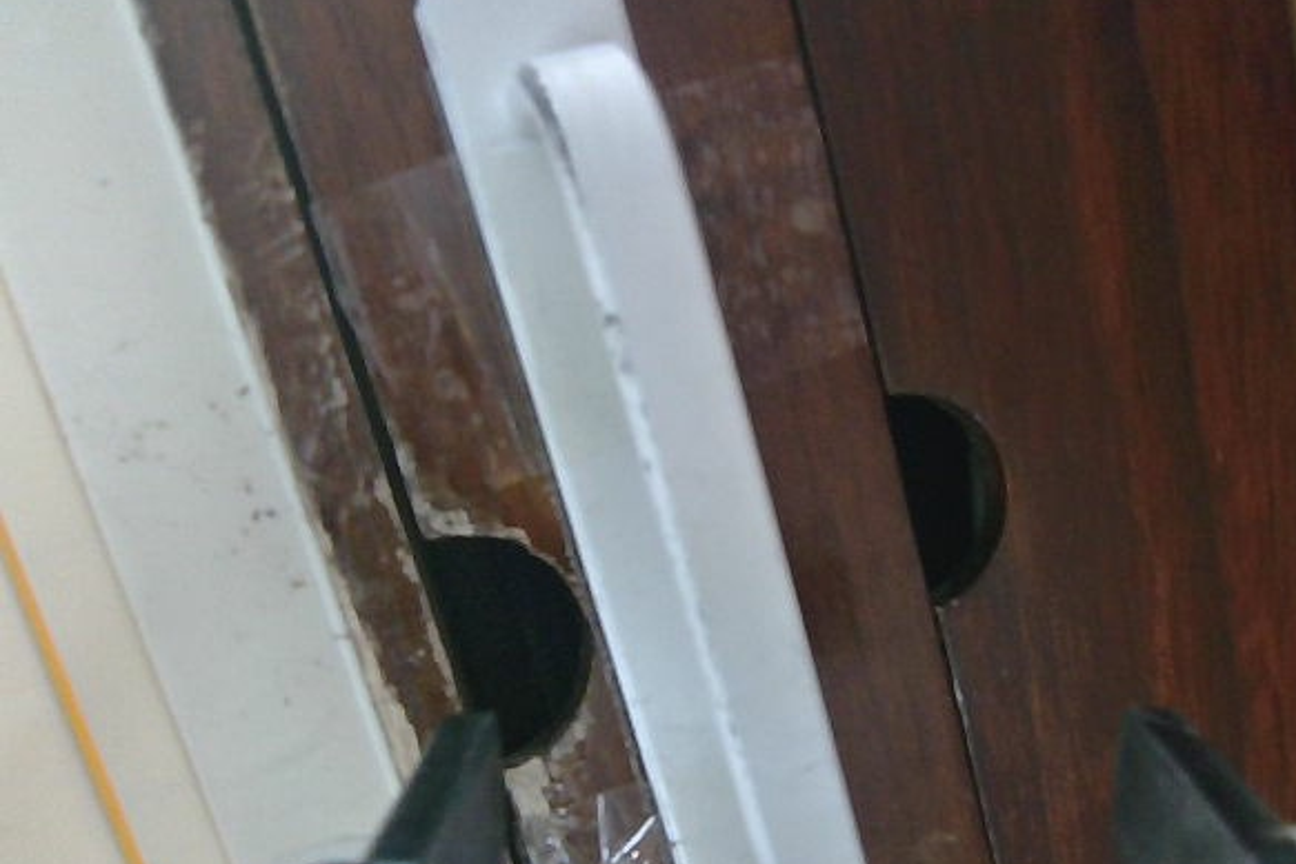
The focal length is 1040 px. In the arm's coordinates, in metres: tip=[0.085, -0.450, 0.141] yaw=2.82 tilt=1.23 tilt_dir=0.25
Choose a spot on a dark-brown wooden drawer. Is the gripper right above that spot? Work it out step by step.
Dark-brown wooden drawer: pixel (1070, 267)
Going straight down, the gripper lands at: (804, 714)
Gap right in the picture ≈ -0.045 m, ignoring height (the point only appears right of the landing spot because of the viewpoint)
Gap up in the picture ≈ 0.036 m
Picture right, in the arm's axes = (cos(yaw), sin(yaw)) = (cos(2.82), sin(2.82)) = (-0.949, 0.316)
Picture up, in the arm's axes = (-sin(yaw), cos(yaw)) = (-0.316, -0.949)
Move = gap right × picture right + gap up × picture up = -0.045 × (-0.949, 0.316) + 0.036 × (-0.316, -0.949) = (0.031, -0.048) m
Target = tip + move = (0.085, -0.450) + (0.031, -0.048) = (0.116, -0.498) m
Length of the move = √(0.031² + (-0.048)²) = 0.057 m
Lined up (within 0.02 m)? 0.057 ≥ 0.02, so no
